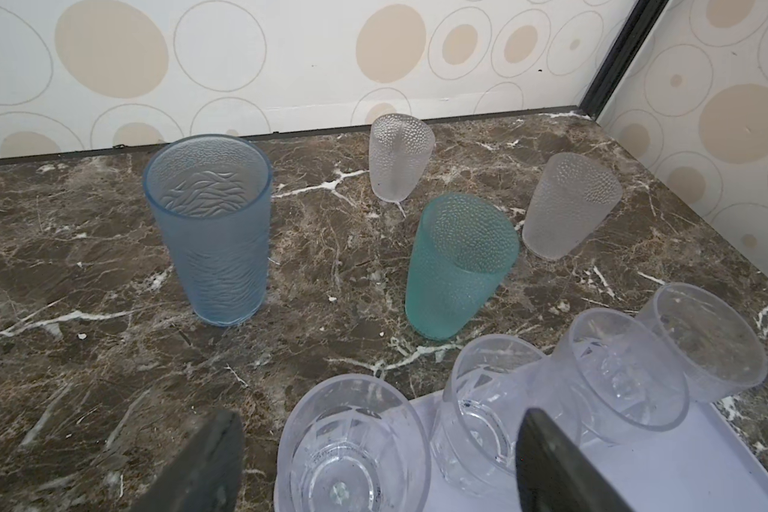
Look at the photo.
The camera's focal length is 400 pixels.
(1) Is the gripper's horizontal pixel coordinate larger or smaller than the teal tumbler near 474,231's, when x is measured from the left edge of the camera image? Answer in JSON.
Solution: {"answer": "smaller"}
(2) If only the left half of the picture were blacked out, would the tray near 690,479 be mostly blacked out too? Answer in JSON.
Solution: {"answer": "no"}
